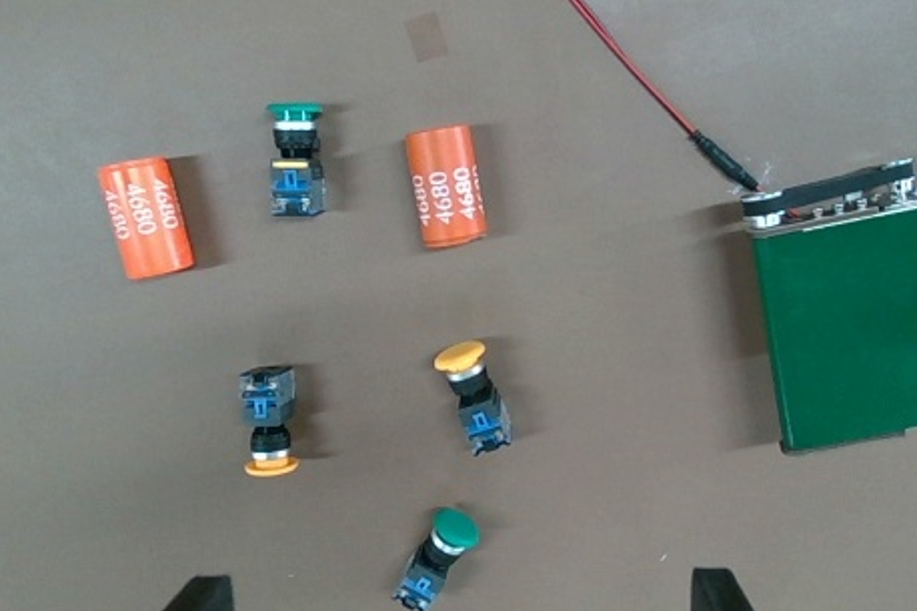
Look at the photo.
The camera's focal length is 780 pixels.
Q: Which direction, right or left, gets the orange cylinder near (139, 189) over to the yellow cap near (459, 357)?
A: right
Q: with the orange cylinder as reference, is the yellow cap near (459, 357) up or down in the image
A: down
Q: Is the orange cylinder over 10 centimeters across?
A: no
